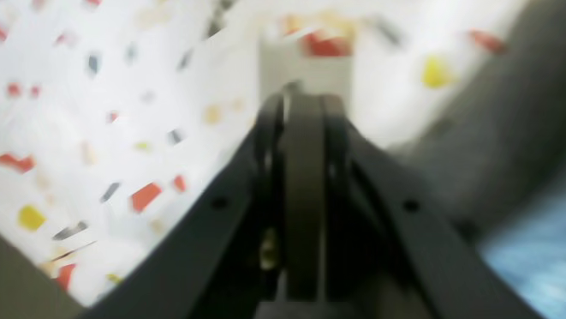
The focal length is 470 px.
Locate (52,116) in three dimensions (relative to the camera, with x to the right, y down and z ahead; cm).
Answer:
(-9.9, -1.8, 20.9)

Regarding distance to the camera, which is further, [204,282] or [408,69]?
[408,69]

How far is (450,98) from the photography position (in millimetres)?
152

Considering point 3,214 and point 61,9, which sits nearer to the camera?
point 61,9

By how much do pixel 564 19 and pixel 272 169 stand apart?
0.100 metres

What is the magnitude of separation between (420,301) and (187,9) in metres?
0.144

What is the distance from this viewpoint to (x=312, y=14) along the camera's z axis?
6.34 inches

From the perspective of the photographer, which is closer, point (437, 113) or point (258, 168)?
point (258, 168)

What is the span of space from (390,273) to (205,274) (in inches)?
1.19

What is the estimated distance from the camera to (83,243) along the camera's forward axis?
0.721 feet

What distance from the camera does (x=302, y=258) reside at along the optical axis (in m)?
0.092

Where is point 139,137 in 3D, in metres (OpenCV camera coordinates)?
(-0.058, -0.009, 0.197)

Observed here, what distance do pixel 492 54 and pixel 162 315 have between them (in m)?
0.128

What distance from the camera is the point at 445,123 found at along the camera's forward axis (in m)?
0.155

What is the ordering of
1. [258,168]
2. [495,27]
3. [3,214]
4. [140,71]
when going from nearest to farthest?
[258,168] < [495,27] < [140,71] < [3,214]

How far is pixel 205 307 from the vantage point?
67 mm

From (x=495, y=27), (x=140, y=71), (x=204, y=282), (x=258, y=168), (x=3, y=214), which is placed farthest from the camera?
(x=3, y=214)

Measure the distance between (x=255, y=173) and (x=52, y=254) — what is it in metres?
0.172

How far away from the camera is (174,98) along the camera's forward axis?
18.7cm

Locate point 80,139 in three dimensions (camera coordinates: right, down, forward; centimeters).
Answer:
(-8.6, -0.8, 20.7)

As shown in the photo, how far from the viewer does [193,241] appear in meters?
0.076

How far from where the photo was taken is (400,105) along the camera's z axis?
0.158m

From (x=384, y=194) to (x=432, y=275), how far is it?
0.021 meters
